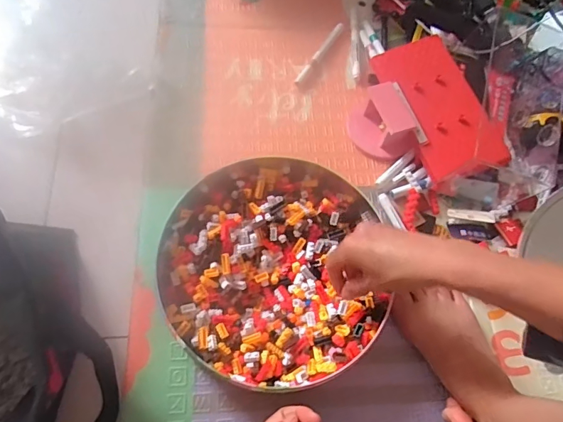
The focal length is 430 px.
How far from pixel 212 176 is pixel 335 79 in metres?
0.259

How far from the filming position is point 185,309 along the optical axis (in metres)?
0.439

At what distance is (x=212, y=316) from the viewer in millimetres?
446

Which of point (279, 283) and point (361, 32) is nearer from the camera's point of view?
point (279, 283)

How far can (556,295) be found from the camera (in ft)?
0.958

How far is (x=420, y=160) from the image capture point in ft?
1.840

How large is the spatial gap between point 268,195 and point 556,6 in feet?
2.024

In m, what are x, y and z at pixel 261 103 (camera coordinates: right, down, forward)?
(-0.028, -0.151, 0.605)

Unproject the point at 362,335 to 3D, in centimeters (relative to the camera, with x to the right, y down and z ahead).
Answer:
(8.3, 12.8, 44.1)

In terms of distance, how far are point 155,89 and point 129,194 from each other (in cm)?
16.0

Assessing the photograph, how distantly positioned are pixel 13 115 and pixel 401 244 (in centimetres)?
52.0

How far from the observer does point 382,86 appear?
0.568 meters

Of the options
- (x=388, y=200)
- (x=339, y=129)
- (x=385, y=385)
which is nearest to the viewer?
(x=385, y=385)

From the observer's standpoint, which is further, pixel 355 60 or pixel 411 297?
pixel 355 60

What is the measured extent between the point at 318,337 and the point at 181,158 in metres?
0.286

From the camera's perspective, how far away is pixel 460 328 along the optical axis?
1.539 ft

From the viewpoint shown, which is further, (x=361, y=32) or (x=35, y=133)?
(x=361, y=32)

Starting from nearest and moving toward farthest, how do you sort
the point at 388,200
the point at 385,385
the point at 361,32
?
the point at 385,385 → the point at 388,200 → the point at 361,32

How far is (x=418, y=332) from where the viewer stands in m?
0.468

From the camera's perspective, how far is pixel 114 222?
518 mm

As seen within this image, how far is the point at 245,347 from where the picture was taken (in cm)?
42.9

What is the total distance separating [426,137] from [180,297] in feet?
1.185

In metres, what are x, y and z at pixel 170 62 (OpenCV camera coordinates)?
(-0.159, -0.214, 0.618)
